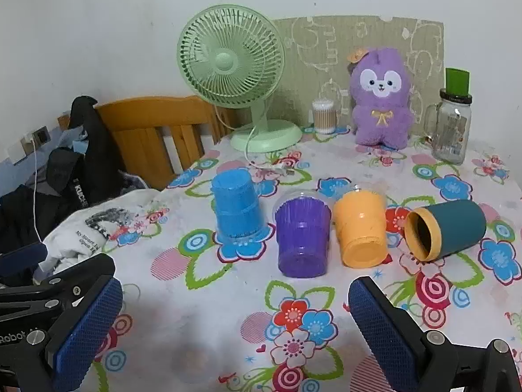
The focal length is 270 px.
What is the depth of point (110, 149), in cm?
98.6
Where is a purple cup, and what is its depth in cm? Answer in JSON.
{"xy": [302, 218], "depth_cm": 29.3}
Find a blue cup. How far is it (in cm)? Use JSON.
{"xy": [237, 210], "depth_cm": 35.4}
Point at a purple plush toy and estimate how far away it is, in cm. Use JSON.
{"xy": [383, 117], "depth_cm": 48.5}
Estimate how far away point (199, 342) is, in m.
0.254
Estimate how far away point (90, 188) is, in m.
0.922
